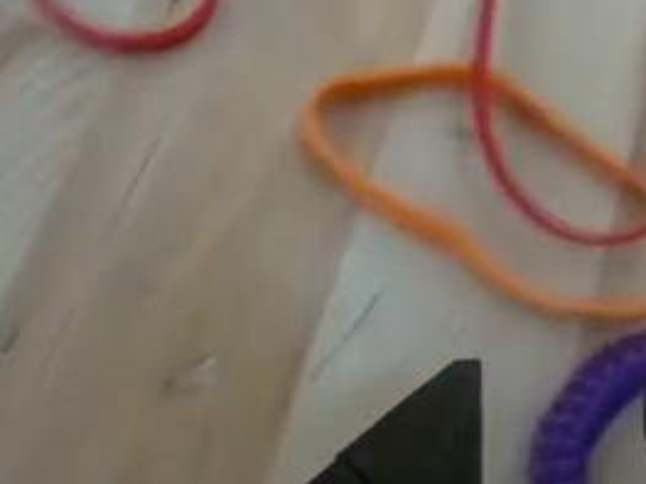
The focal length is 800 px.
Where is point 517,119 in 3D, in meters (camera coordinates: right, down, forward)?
(0.034, -0.022, 0.138)

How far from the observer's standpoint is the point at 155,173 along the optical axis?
0.425 feet

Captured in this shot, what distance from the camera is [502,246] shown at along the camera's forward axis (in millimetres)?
134

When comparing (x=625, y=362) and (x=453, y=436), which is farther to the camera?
(x=625, y=362)

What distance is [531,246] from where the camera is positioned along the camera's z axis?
135 millimetres

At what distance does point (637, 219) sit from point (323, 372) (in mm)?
63

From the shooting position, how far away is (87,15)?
13.2 cm

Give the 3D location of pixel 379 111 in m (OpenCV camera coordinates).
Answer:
(0.010, -0.022, 0.135)

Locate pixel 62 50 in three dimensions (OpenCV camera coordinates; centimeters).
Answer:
(-3.8, -2.9, 13.1)

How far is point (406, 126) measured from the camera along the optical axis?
0.443 feet

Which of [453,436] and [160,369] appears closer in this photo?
[453,436]

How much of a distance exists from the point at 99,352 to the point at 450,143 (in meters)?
0.064

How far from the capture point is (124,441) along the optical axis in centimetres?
12.4

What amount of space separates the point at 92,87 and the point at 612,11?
9.2cm

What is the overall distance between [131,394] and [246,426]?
0.017 m

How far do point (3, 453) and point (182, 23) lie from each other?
0.069m

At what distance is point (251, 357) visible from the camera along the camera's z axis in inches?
5.00

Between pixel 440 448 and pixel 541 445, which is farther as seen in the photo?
pixel 541 445

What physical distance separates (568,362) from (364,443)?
6.7 cm

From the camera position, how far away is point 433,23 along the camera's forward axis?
139 mm

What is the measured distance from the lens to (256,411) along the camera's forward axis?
126mm
